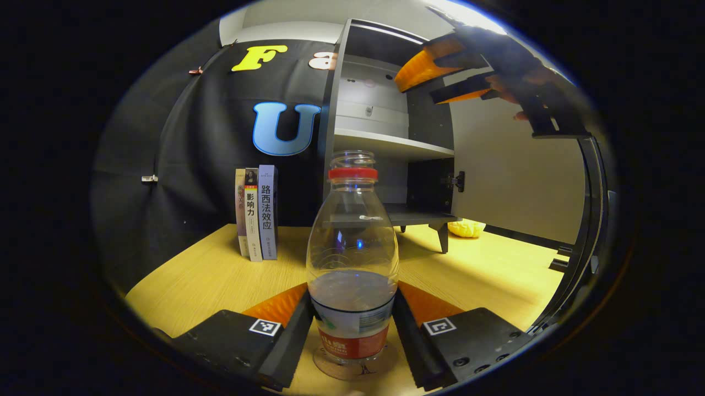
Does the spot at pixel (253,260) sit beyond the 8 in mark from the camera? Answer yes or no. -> yes
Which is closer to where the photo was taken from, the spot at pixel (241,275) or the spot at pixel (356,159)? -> the spot at pixel (356,159)
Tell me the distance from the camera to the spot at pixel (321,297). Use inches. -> 3.7 in
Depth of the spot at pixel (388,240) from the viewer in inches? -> 4.0 in
